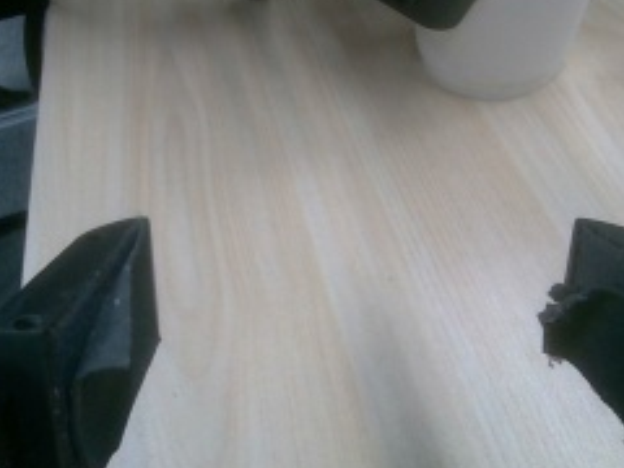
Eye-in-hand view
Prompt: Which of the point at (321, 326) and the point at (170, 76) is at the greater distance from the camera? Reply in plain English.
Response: That would be the point at (170, 76).

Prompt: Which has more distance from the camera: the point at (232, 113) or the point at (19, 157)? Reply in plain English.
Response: Farther: the point at (19, 157)

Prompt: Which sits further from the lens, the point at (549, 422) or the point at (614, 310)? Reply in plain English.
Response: The more distant is the point at (549, 422).

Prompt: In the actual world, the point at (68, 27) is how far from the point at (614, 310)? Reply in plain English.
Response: Somewhere around 313 mm.

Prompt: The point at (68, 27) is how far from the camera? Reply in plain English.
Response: That's 306 mm.

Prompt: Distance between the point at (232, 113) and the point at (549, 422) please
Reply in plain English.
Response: Around 171 mm.

